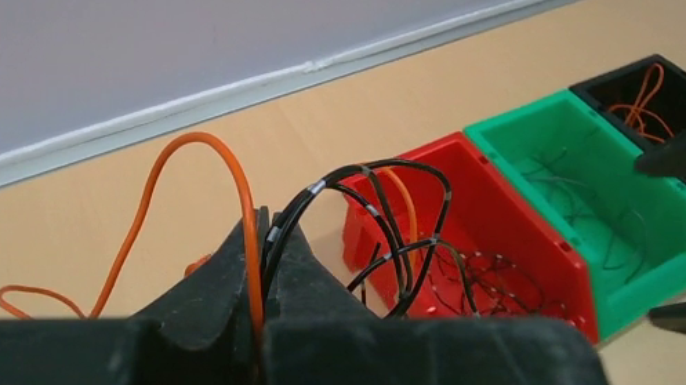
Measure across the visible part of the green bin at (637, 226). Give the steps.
Physical span ≈ 18.2 cm
Edge pixels: (540, 100), (670, 296)
Span in pixels = sqrt((670 - 540)^2 + (296 - 100)^2) = 235 px
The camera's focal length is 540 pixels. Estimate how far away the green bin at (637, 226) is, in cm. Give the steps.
Depth = focal length * physical span / span in pixels = 540 * 18.2 / 235 = 41.8 cm
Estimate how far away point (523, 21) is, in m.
0.676
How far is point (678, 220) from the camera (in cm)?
40.8
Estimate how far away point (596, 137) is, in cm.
45.3
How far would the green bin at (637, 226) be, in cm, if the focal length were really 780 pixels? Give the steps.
Depth = focal length * physical span / span in pixels = 780 * 18.2 / 235 = 60.4 cm
